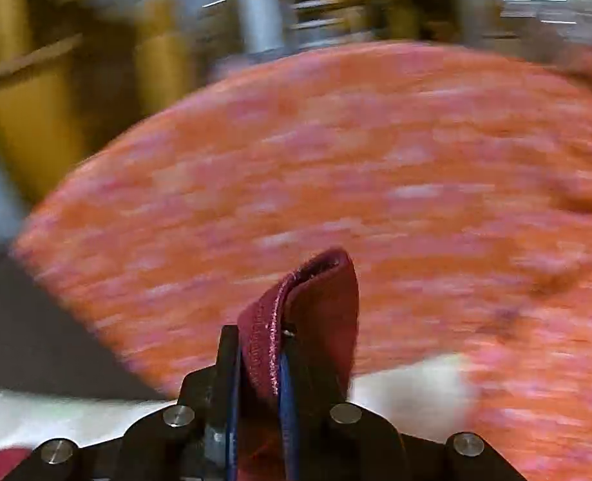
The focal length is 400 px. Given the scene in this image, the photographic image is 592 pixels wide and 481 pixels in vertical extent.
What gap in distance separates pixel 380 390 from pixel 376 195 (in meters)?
0.251

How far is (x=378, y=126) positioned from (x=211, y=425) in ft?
1.109

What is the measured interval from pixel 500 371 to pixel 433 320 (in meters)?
0.106

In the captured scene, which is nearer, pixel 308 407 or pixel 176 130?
pixel 308 407

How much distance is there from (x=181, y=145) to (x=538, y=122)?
1.228ft

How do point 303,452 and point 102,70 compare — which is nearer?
point 303,452

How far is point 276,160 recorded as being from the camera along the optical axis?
370 mm

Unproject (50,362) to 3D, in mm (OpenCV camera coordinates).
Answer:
(-343, 179, 471)

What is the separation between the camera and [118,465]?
0.061m

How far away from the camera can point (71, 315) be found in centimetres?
43.6

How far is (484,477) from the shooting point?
0.060m

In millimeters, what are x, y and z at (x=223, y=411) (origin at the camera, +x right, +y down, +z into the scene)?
(-15, 38, 82)

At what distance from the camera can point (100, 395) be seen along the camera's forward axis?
1.620 ft

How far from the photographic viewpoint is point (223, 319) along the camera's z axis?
17.42 inches

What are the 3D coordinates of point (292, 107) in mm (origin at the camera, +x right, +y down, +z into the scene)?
(-2, -124, 362)

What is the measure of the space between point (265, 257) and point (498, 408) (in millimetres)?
309

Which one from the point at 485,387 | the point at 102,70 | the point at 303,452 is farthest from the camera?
the point at 102,70

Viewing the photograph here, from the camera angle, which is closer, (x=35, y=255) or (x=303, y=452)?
(x=303, y=452)

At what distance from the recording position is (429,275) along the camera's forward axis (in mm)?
426

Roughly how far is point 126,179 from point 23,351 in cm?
33.3

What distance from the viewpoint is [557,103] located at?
35.7 cm

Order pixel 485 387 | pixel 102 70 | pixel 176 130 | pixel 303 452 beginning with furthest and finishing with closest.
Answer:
pixel 102 70, pixel 485 387, pixel 176 130, pixel 303 452

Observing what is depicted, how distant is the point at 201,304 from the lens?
43.2cm
